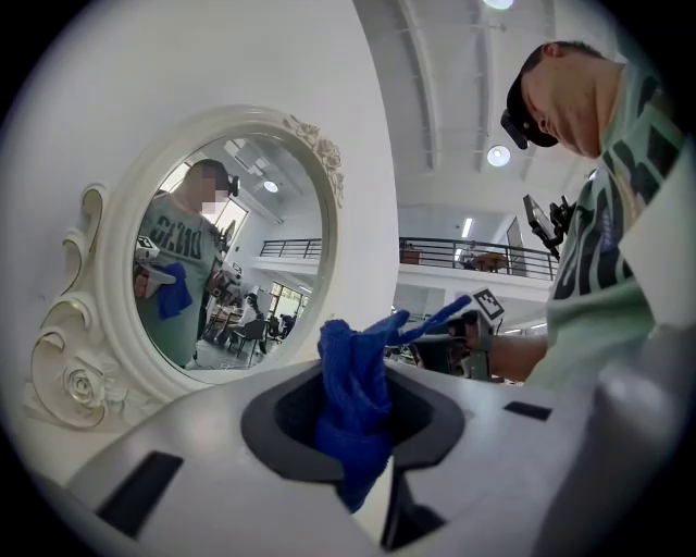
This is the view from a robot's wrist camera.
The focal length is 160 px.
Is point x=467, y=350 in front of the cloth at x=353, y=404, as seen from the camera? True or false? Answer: false
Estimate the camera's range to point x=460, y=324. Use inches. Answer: 9.2 inches.
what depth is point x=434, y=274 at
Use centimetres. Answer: Maybe 317.5 centimetres.
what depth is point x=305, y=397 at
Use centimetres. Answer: Somewhere near 7.3 centimetres.
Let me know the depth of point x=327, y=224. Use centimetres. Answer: About 52.7 centimetres from the camera.
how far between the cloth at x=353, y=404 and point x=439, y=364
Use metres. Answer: Straight line: 0.236 metres.
